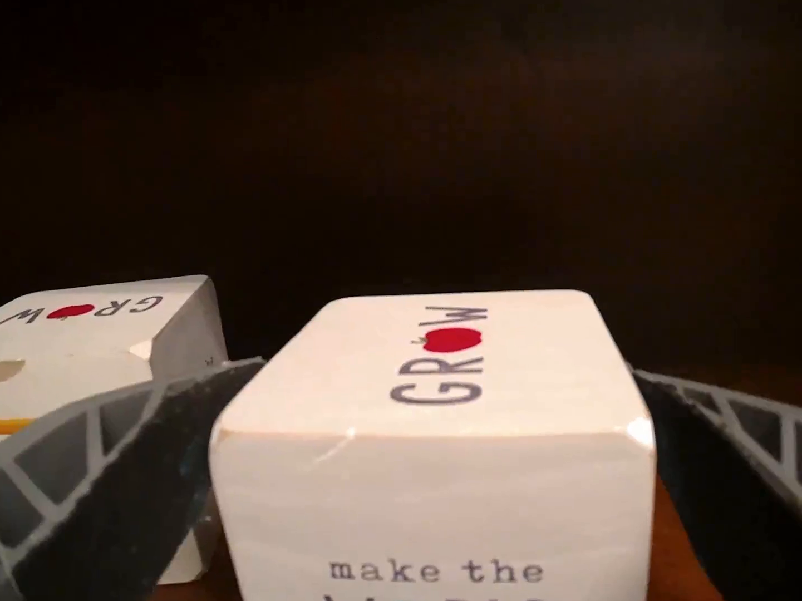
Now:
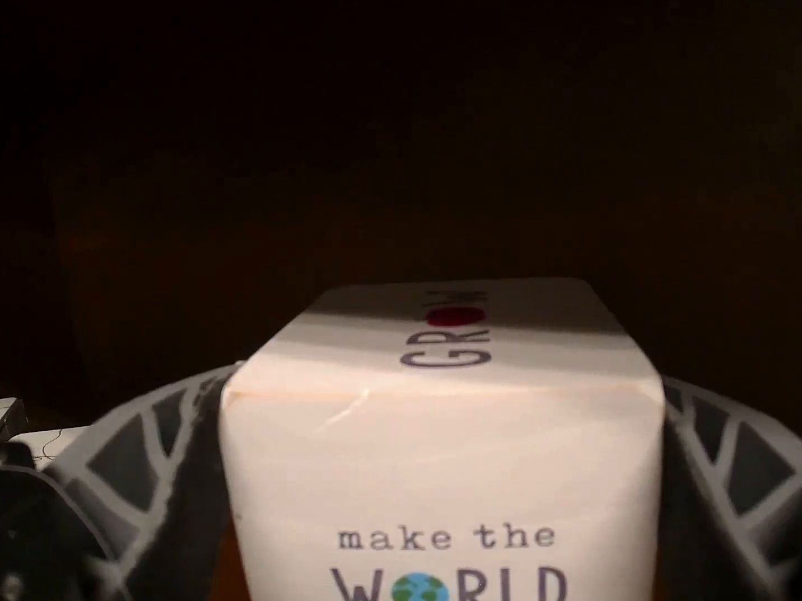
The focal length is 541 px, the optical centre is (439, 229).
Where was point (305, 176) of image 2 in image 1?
[55, 70]
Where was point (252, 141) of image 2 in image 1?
[12, 42]
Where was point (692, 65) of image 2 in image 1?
out of view
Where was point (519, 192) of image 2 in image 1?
[234, 75]
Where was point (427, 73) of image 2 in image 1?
out of view
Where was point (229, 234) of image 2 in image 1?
out of view
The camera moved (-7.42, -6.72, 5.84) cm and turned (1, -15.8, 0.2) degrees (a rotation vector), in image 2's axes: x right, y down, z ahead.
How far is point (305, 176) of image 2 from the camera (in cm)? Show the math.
Same point in image 1: (55, 70)
Lens distortion: too large to triangulate
Estimated depth: about 34.5 cm
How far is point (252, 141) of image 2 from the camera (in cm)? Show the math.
Same point in image 1: (12, 42)
Lens distortion: too large to triangulate
Estimated depth: about 35.9 cm
